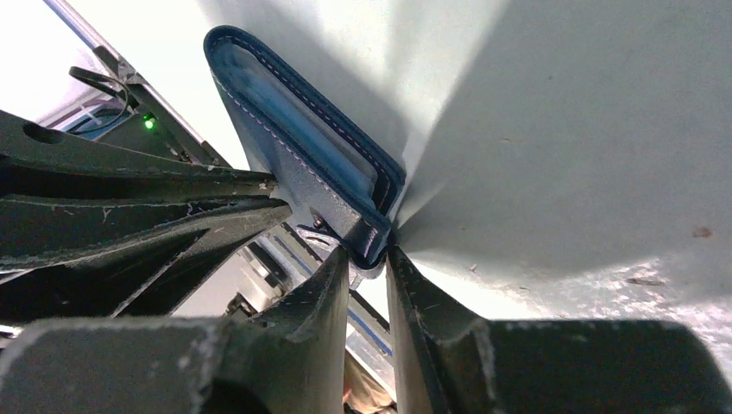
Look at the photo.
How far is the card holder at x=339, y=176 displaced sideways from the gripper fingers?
0.8 cm to the left.
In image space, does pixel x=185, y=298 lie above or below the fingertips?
Below.
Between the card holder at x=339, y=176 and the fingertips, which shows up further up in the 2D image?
The card holder at x=339, y=176.
